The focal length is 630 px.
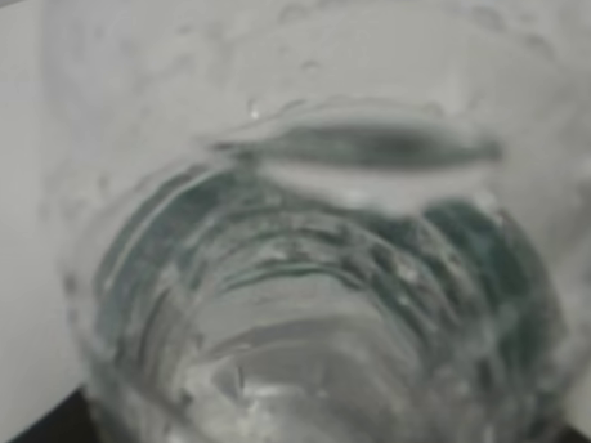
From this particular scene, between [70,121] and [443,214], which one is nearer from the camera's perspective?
[443,214]

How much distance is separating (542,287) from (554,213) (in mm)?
39

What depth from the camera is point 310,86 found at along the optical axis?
0.968 feet

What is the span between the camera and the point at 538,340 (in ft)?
0.575

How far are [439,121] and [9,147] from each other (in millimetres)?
181

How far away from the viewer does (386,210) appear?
0.221 metres

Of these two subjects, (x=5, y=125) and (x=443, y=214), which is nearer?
(x=443, y=214)

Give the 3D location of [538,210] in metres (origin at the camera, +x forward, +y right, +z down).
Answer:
(0.220, 0.084, -0.004)

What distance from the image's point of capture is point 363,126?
0.265m

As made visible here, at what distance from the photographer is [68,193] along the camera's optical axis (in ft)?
0.788

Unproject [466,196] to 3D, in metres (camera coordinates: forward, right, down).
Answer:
(0.225, 0.061, -0.009)

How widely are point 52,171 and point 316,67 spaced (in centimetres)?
13.2

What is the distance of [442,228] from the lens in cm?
21.1

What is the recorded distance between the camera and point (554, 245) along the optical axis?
207mm

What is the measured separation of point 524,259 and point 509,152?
6.2 centimetres

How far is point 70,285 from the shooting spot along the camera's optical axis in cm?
20.0

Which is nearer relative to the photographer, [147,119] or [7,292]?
[7,292]
